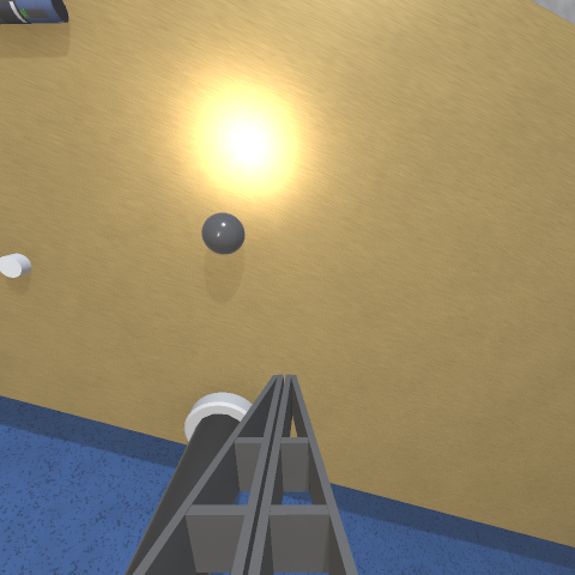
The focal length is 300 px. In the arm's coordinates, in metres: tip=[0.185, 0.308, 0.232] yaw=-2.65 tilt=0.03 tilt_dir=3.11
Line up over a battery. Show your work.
Battery: pixel (18, 11)
Where the gripper would land: (305, 241)
Error right in the picture: about -0.219 m
Error up in the picture: about 0.182 m
Picture right, in the arm's axes = (cos(yaw), sin(yaw)) = (cos(-2.65), sin(-2.65)) = (-0.882, -0.472)
Picture up, in the arm's axes = (-sin(yaw), cos(yaw)) = (0.472, -0.882)
Move = error right * picture right + error up * picture up = -0.219 * (-0.882, -0.472) + 0.182 * (0.472, -0.882) = (0.279, -0.057) m
New position = tip + move = (0.185, 0.308) + (0.279, -0.057) = (0.464, 0.251) m
Distance to move = sqrt(0.279^2 + (-0.057)^2) = 0.285 m
Lined up before moving (within 0.02 m)? 0.285 >= 0.02, so no
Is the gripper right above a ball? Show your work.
Ball: pixel (223, 234)
Where the gripper would land: (305, 241)
Error right in the picture: about -0.072 m
Error up in the picture: about 0.014 m
Picture right, in the arm's axes = (cos(yaw), sin(yaw)) = (cos(-2.65), sin(-2.65)) = (-0.882, -0.472)
Picture up, in the arm's axes = (-sin(yaw), cos(yaw)) = (0.472, -0.882)
Move = error right * picture right + error up * picture up = -0.072 * (-0.882, -0.472) + 0.014 * (0.472, -0.882) = (0.070, 0.022) m
New position = tip + move = (0.185, 0.308) + (0.070, 0.022) = (0.255, 0.330) m
Distance to move = sqrt(0.070^2 + 0.022^2) = 0.073 m
Lined up (within 0.02 m)? 0.073 >= 0.02, so no
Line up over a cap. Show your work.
Cap: pixel (14, 265)
Where the gripper would land: (305, 241)
Error right in the picture: about -0.291 m
Error up in the picture: about -0.022 m
Picture right, in the arm's axes = (cos(yaw), sin(yaw)) = (cos(-2.65), sin(-2.65)) = (-0.882, -0.472)
Picture up, in the arm's axes = (-sin(yaw), cos(yaw)) = (0.472, -0.882)
Move = error right * picture right + error up * picture up = -0.291 * (-0.882, -0.472) + (-0.022) * (0.472, -0.882) = (0.246, 0.157) m
New position = tip + move = (0.185, 0.308) + (0.246, 0.157) = (0.431, 0.465) m
Distance to move = sqrt(0.246^2 + 0.157^2) = 0.292 m
Lined up before moving (within 0.02 m)? 0.292 >= 0.02, so no
